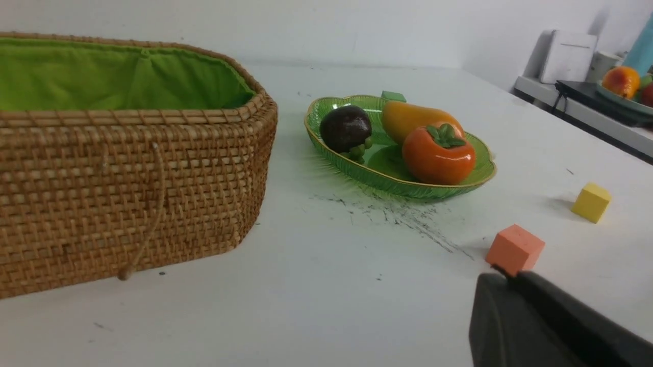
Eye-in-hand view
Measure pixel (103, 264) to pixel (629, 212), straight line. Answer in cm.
It's about 66.4 cm.
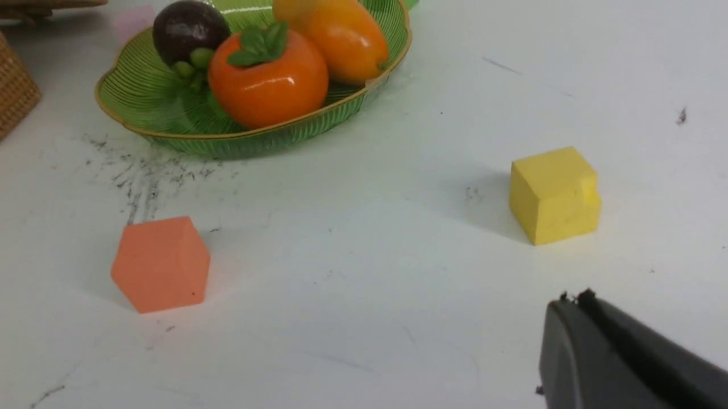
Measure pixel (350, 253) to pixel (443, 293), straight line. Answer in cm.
It's about 5.9 cm.
